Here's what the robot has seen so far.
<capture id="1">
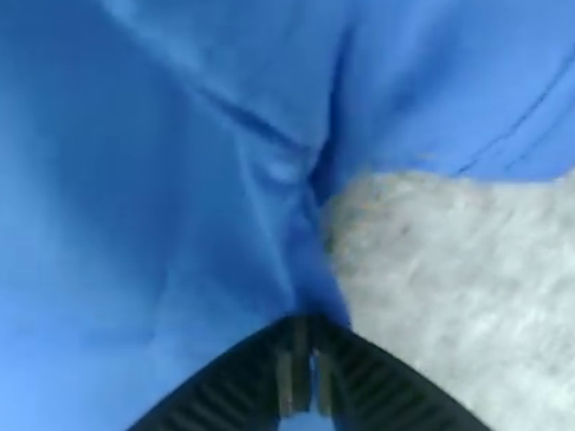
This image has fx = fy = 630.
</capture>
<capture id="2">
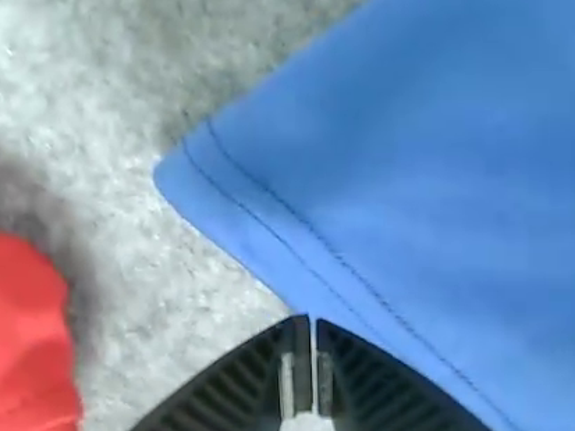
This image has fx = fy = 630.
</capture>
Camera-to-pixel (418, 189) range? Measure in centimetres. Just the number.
15
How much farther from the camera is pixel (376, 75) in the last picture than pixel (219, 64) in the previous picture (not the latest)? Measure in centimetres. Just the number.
4
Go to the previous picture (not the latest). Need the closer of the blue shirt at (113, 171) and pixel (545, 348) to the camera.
blue shirt at (113, 171)
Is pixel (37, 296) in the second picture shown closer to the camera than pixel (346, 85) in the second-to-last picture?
no
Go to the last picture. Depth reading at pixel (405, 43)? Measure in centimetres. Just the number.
14
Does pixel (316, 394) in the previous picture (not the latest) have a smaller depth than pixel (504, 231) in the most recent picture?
yes
